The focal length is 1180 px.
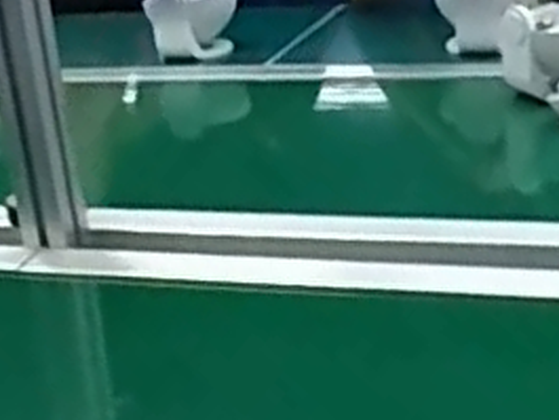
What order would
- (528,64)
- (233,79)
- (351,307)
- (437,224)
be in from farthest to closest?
(233,79), (528,64), (437,224), (351,307)

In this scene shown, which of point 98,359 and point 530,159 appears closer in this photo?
point 98,359

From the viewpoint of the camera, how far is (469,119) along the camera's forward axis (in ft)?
4.498

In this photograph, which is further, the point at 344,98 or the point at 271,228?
the point at 344,98

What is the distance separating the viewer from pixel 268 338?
2.741 feet

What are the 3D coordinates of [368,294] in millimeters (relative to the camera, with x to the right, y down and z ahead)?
(62, 59, 831)

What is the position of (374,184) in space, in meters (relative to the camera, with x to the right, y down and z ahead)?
(0.116, -0.031, 1.445)

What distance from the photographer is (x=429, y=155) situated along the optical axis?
4.645 feet

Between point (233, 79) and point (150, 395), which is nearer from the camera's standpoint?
point (150, 395)

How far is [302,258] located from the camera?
0.891 metres

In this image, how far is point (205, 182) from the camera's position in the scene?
1471 millimetres

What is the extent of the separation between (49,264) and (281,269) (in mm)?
185

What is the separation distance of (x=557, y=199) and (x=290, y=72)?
42.7cm

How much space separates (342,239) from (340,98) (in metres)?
0.555

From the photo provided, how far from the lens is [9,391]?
3.161ft

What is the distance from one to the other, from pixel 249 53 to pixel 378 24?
240mm

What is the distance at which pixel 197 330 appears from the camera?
2.810 feet

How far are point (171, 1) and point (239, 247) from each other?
0.591 m

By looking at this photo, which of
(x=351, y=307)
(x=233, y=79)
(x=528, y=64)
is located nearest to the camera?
(x=351, y=307)

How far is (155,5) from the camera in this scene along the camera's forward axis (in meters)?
1.415

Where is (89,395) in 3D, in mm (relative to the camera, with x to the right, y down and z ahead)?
(-140, 137, 884)

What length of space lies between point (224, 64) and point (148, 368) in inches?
26.37

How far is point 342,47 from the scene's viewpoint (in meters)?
1.642
